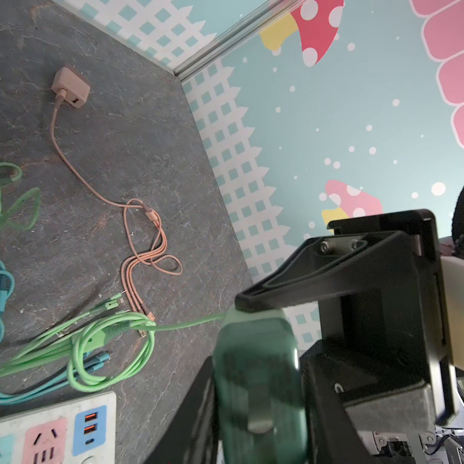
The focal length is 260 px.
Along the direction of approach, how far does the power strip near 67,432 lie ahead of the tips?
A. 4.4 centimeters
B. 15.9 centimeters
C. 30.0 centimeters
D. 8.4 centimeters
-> D.
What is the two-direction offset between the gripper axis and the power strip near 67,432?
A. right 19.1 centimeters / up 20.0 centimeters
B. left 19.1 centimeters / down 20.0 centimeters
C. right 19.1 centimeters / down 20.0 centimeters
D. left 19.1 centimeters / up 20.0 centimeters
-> B.
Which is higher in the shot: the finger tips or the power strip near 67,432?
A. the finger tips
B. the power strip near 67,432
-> A.
